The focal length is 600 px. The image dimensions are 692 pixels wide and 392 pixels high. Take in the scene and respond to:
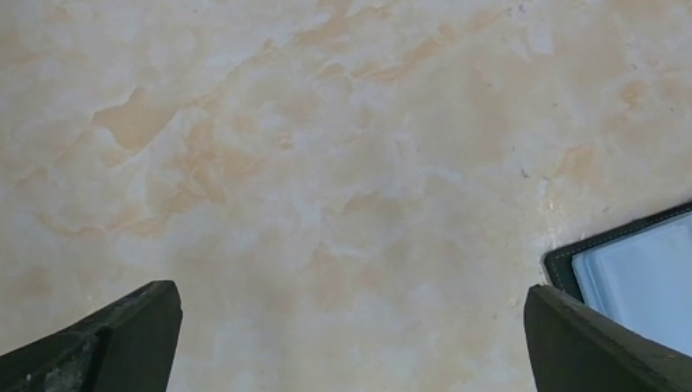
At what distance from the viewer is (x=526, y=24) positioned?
0.322 m

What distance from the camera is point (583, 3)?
1.064 ft

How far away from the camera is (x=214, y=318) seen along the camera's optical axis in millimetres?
302

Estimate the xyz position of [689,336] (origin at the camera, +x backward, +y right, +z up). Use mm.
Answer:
(-296, 172, -70)

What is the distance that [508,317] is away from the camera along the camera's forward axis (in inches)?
12.05

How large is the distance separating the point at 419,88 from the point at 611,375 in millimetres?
235

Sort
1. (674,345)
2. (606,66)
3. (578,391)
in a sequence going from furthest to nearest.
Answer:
(606,66) → (674,345) → (578,391)

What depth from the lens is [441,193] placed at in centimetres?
31.2

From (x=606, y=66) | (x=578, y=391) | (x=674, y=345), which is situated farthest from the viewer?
(x=606, y=66)

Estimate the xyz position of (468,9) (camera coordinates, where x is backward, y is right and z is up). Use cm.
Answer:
(-32.2, 6.4, 9.8)

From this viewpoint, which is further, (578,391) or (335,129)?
(335,129)

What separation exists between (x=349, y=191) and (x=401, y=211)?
2.8cm

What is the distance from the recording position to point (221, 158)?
12.24 inches

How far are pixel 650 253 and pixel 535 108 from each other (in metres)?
0.094

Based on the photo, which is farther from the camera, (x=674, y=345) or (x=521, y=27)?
(x=521, y=27)

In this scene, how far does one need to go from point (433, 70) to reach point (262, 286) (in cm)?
14.2

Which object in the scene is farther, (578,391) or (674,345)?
(674,345)

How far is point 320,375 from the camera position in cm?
30.1

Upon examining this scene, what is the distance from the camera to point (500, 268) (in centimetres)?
30.9

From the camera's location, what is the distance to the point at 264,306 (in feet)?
0.996

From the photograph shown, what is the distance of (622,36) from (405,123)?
0.414 feet

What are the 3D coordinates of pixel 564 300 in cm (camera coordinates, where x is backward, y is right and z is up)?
(-12.7, 4.6, -2.2)

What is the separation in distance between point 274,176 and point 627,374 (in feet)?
0.773
